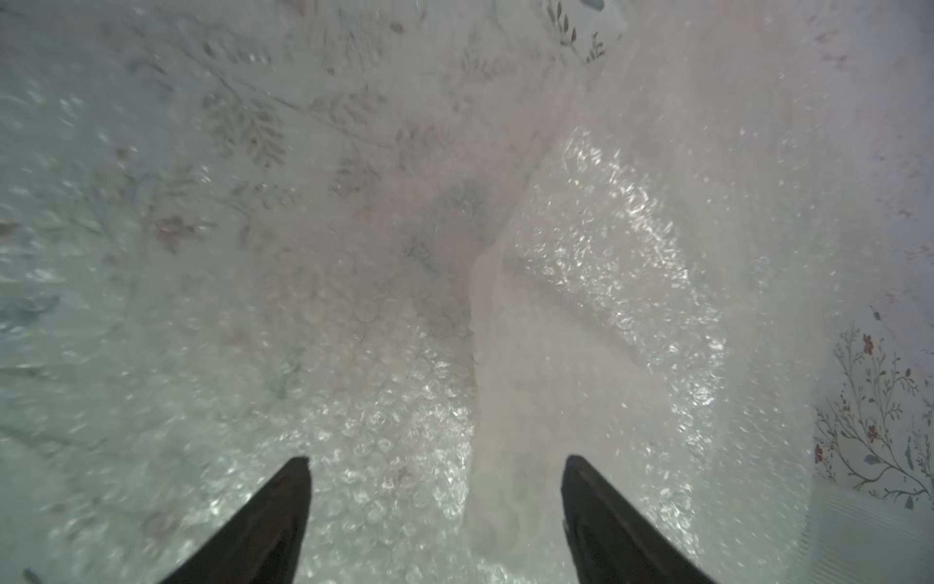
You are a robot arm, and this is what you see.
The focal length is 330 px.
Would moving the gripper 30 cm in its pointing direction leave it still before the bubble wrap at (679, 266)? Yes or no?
No
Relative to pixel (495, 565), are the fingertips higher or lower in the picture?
Higher
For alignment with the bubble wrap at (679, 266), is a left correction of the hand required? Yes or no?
No
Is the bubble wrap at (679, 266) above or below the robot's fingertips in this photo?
Above
